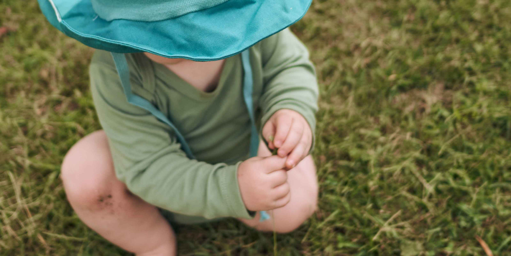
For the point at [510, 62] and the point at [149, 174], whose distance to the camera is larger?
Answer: The point at [510, 62].
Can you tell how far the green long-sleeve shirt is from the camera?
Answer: 633 millimeters.
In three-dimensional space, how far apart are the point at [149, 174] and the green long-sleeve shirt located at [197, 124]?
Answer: 87 millimeters.
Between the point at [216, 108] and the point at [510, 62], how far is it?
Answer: 505 millimeters.
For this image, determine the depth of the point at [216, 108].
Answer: 630 millimeters.
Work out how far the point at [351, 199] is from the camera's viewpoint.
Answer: 728 millimeters.
